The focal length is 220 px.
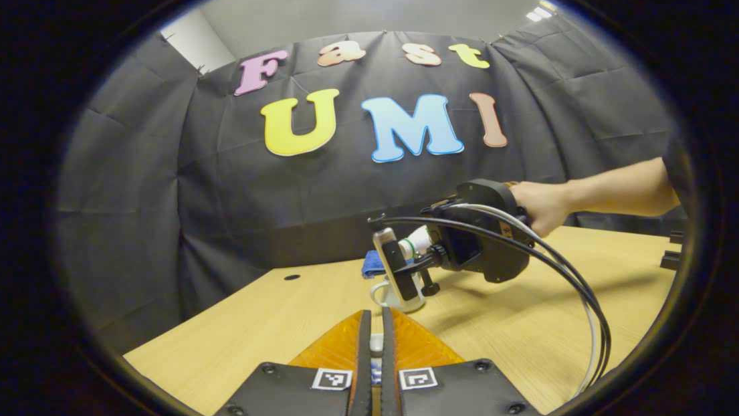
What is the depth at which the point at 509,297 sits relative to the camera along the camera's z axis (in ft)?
0.97

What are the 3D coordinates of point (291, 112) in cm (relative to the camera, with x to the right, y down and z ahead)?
(-33.9, -47.7, 80.2)

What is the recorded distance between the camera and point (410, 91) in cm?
80.3

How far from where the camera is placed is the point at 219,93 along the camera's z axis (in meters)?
0.82

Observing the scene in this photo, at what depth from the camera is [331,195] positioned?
0.79 metres

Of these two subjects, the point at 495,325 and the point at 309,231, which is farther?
the point at 309,231

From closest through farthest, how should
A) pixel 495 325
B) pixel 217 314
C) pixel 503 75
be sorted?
pixel 495 325
pixel 217 314
pixel 503 75

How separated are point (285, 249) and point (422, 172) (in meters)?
0.64

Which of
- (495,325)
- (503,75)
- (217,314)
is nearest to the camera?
(495,325)

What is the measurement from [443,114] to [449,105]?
0.07 m

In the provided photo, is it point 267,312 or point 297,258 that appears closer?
point 267,312

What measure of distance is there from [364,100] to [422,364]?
0.95 metres

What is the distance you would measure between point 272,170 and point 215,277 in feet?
2.09

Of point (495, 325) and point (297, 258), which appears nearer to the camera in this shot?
point (495, 325)

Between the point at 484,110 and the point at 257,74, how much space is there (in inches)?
46.53

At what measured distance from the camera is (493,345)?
184mm

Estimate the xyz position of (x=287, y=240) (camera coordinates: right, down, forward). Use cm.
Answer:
(-32.8, 14.6, 80.4)

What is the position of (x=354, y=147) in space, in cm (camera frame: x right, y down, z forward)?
(-5.7, -26.5, 79.2)

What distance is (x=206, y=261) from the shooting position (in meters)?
0.76

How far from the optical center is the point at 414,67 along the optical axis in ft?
2.65

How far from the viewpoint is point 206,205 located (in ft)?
2.55

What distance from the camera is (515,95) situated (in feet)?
2.55

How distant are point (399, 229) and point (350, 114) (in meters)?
0.56
